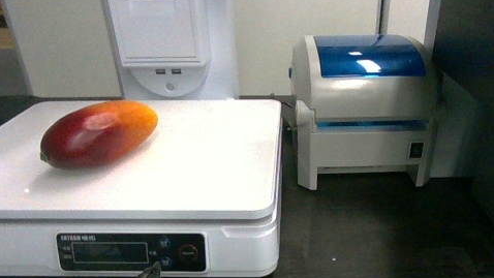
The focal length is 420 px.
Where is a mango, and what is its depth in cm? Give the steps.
Pixel: (96, 132)
Edges: (40, 147), (157, 123)
Apparent size = √((157 - 40)² + (147 - 123)²) = 119 px
Physical size ≈ 11.5 cm
Depth = focal length × physical size / apparent size = 420 × 11.5 / 119 = 40.6 cm
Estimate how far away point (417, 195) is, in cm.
53.9
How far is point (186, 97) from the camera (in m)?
0.674
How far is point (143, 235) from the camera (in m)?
0.359
